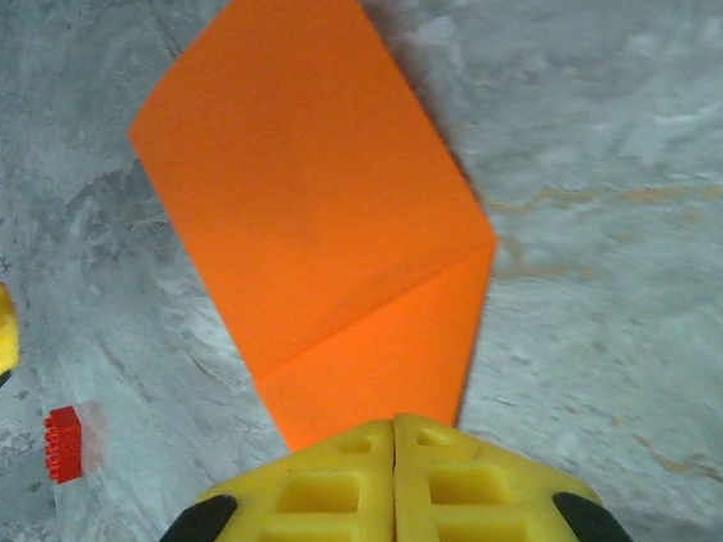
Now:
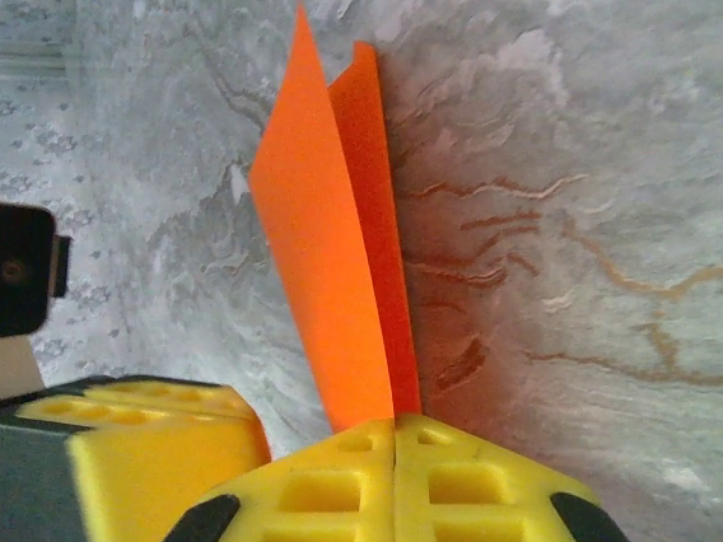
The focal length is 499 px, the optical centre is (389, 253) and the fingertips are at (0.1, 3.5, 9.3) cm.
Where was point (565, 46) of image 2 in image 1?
[465, 29]
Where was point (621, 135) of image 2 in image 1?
[496, 95]
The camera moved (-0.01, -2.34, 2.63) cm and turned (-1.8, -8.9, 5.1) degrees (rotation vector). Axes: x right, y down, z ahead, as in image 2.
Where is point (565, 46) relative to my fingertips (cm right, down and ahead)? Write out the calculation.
Same point in image 1: (465, 29)
Lens distortion: small
With the camera's turn undone = (465, 29) rotated by (1.8, 8.9, -5.1) degrees = (526, -8)
Parallax in y = -8 − 46 = -54 px
Pixels from centre = -8 − 253 = -261 px
Depth = (focal length × move down − pixels from centre × move ahead) ÷ parallax = (499 × (-2.34) − (-261) × 2.63) ÷ (-54) = (-1167.66 − (-686.43)) ÷ (-54) = -481.23 ÷ (-54) = 8.9 cm
Right of the camera = (x − centre x) × depth ÷ focal length = (565 − 389) × 8.9 ÷ 499 = 3.1 cm
Down from the camera = (y − centre y) × depth ÷ focal length = (46 − 253) × 8.9 ÷ 499 = -3.7 cm
From the fingertips = (right, down, depth) − fingertips = (3.1, -3.7, 8.9) − (0.1, 3.5, 9.3) = (3.0, -7.2, -0.4) cm
Would the fingertips close on that exact spot? no
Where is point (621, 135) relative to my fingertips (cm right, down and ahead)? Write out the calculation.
Same point in image 1: (496, 95)
Lens distortion: small
With the camera's turn undone = (496, 95) rotated by (1.8, 8.9, -5.1) degrees = (566, 57)
Parallax in y = 57 − 135 = -78 px
Pixels from centre = 57 − 253 = -196 px
Depth = (focal length × move down − pixels from centre × move ahead) ÷ parallax = (499 × (-2.34) − (-196) × 2.63) ÷ (-78) = (-1167.66 − (-515.48)) ÷ (-78) = -652.18 ÷ (-78) = 8.4 cm
Right of the camera = (x − centre x) × depth ÷ focal length = (621 − 389) × 8.4 ÷ 499 = 3.9 cm
Down from the camera = (y − centre y) × depth ÷ focal length = (135 − 253) × 8.4 ÷ 499 = -2.0 cm
From the fingertips = (right, down, depth) − fingertips = (3.9, -2.0, 8.4) − (0.1, 3.5, 9.3) = (3.8, -5.5, -0.9) cm
Would the fingertips close on that exact spot? no
